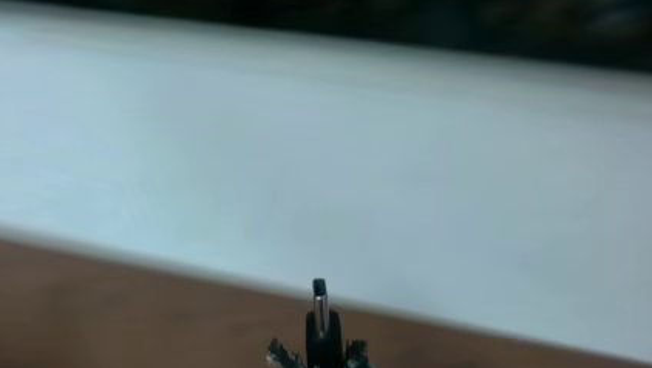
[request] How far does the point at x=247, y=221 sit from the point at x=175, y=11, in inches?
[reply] About 11.8 inches.
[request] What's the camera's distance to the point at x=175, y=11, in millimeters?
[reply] Estimated at 672 millimeters.
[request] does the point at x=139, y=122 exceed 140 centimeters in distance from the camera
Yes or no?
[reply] No
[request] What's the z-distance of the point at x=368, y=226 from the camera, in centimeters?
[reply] Close to 68.5 centimeters.
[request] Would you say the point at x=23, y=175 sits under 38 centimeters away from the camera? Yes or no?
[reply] No
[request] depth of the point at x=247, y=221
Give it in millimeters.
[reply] Depth: 723 millimeters.
